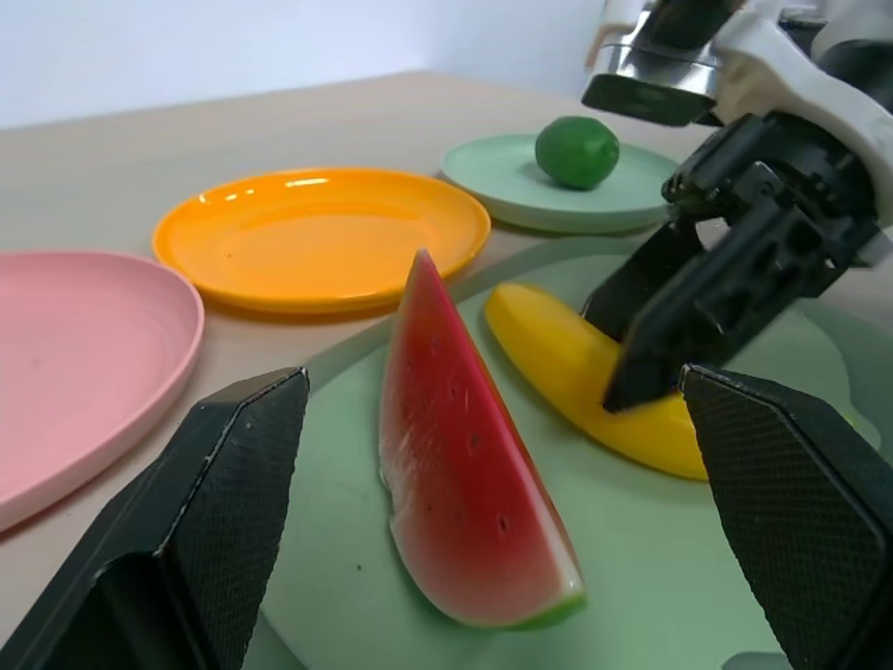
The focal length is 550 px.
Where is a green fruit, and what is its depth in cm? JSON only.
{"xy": [578, 150], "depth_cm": 40.0}
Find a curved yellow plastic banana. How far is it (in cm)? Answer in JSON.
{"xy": [550, 342], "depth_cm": 21.6}
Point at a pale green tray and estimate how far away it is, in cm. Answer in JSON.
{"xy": [621, 519], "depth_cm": 18.1}
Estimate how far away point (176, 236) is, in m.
0.323
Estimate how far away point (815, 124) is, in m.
0.161
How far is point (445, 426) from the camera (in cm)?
14.9
